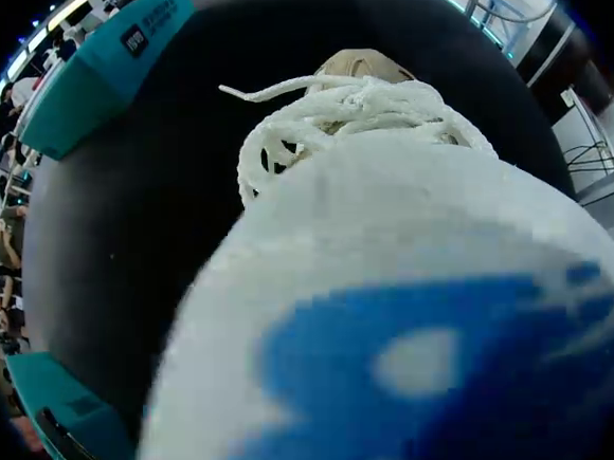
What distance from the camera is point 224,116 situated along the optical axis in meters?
0.184

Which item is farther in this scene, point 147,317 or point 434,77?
point 434,77

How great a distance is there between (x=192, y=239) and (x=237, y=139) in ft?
0.306

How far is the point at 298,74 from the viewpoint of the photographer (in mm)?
188

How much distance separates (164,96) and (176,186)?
0.150 meters

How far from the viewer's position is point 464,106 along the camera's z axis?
168mm

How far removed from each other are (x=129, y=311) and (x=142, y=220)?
89 millimetres

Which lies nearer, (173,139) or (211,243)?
(211,243)

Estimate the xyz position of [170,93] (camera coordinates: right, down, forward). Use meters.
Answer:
(-0.170, -0.174, 0.204)

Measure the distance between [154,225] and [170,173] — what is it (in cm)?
5.0

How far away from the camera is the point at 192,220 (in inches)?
6.53

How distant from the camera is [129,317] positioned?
154mm

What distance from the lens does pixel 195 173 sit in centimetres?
17.4

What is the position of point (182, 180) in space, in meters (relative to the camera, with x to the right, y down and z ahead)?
(-0.110, -0.045, 0.174)

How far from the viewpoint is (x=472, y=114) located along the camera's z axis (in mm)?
166

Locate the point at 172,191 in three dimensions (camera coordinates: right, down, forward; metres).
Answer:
(-0.121, -0.035, 0.173)

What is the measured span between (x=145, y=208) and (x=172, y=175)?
0.042 m

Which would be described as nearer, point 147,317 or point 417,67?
point 147,317

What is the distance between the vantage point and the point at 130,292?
15.8cm

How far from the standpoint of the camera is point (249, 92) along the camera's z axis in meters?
0.189

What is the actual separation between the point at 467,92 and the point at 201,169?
29.6 cm
